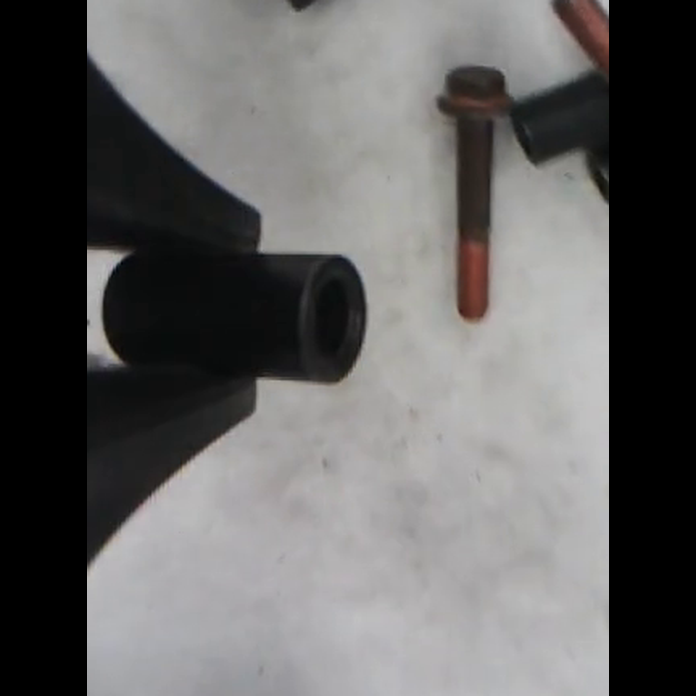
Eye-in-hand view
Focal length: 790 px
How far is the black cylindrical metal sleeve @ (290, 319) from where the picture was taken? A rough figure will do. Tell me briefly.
102 mm or so.
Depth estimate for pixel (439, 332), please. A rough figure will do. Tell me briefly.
Close to 238 mm.
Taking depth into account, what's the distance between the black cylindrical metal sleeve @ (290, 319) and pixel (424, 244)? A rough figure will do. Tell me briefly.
129 mm
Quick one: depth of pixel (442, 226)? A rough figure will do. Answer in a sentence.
It's roughly 223 mm from the lens.
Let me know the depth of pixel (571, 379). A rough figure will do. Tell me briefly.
243 mm.
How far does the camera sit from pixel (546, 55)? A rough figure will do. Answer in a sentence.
It's roughly 201 mm from the lens.
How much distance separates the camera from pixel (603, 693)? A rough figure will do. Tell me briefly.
302 mm from the camera.
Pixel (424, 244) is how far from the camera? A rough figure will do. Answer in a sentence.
The depth is 225 mm.
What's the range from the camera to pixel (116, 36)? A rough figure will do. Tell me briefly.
About 203 mm from the camera.
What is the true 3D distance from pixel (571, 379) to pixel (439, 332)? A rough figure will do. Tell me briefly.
~45 mm
